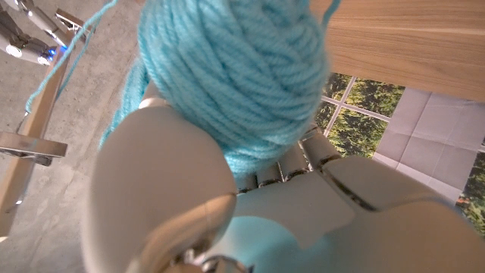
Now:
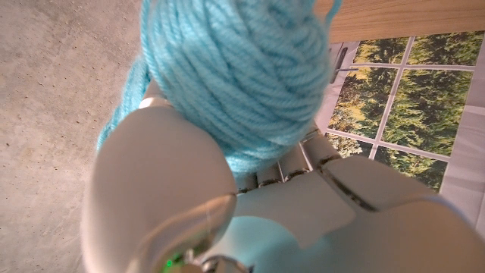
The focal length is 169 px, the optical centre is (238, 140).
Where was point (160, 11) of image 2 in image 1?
moved
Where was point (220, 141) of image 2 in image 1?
moved
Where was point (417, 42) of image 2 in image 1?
[356, 83]
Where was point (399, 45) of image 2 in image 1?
[343, 83]
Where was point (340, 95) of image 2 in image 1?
hidden
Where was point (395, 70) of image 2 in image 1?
[334, 106]
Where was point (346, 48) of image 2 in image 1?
hidden
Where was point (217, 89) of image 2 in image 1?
moved
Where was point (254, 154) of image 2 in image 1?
moved
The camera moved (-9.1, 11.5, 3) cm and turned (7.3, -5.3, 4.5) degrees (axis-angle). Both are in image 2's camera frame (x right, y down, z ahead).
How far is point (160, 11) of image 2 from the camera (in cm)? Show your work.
Match in image 1: it moved, so can't triangulate
Depth by eye ≈ 6.8 cm
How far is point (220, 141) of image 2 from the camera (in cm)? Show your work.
Match in image 1: it moved, so can't triangulate
Depth by eye ≈ 7.5 cm
